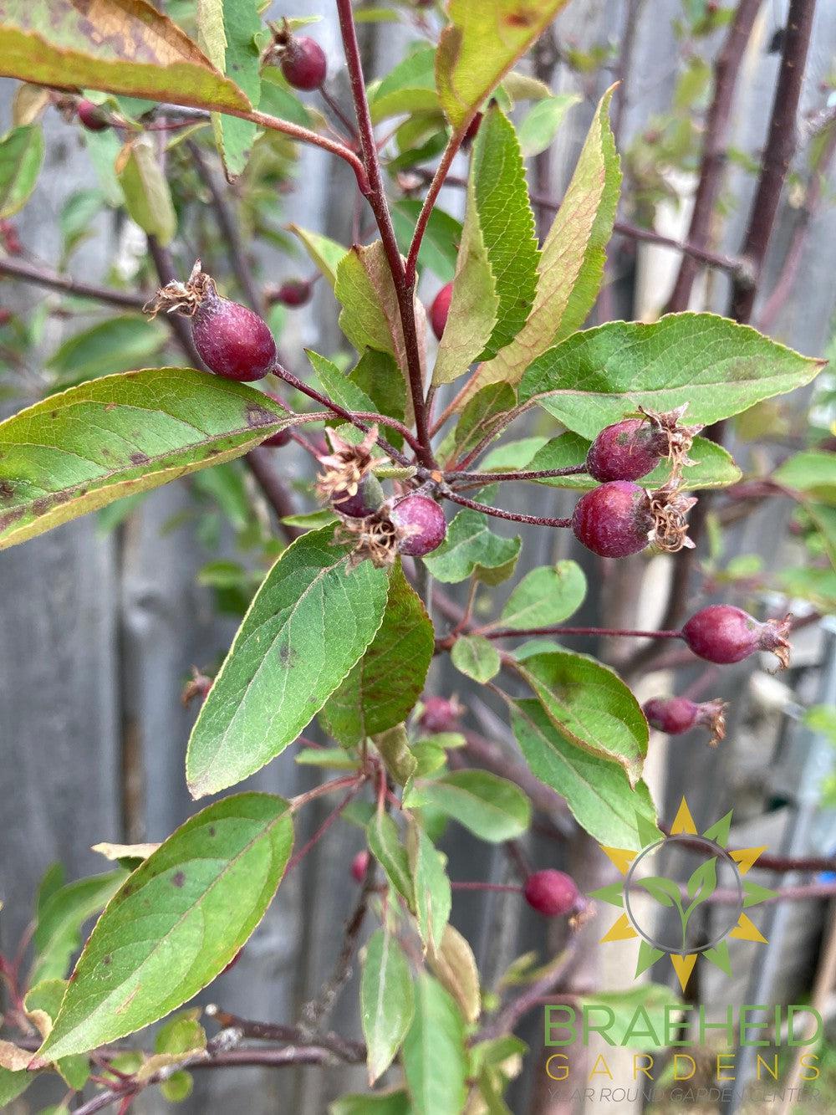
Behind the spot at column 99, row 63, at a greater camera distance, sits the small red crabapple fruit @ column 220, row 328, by 3 centimeters.
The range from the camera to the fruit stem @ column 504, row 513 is 13 centimeters.
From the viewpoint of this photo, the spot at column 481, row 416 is 14 centimeters away.
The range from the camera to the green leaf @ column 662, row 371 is 14 centimeters.
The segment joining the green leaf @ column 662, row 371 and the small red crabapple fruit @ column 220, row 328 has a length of 6 centimeters.
